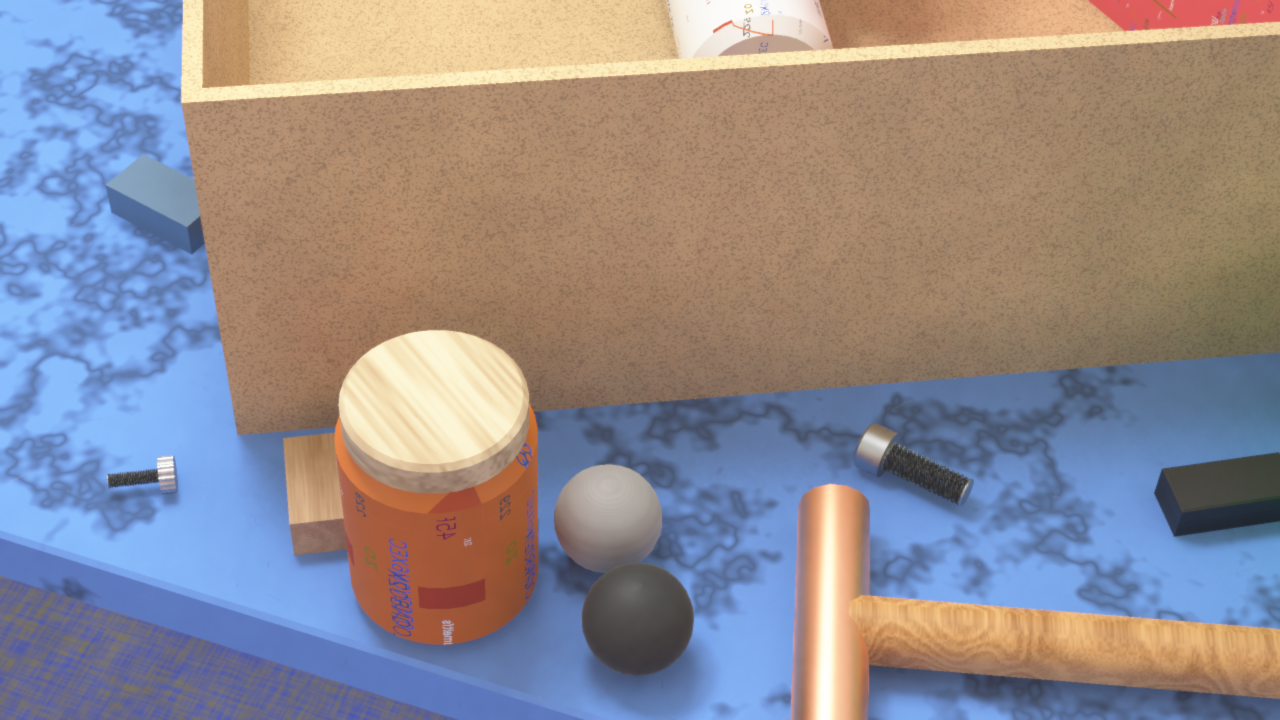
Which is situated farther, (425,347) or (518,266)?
(518,266)

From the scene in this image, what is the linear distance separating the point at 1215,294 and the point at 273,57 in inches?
17.09

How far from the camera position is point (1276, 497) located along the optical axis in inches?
31.83

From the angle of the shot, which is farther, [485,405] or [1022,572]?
[1022,572]

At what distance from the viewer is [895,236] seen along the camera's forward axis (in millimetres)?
801

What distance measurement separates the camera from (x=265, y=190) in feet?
2.437

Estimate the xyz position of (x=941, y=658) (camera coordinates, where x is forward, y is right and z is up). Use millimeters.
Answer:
(754, 106, -105)

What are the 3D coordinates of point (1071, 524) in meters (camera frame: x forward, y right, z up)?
(0.817, 0.165, -0.063)

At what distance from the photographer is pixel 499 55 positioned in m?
0.990

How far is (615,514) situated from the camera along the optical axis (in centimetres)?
76.8

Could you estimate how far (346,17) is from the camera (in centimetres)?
100.5

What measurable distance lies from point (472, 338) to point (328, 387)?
0.354 ft

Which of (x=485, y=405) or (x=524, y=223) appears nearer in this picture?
(x=485, y=405)

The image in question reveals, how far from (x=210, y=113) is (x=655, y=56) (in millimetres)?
322

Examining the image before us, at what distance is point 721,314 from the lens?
82.0 cm

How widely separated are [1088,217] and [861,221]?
0.290 ft

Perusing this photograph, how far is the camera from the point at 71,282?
0.888m
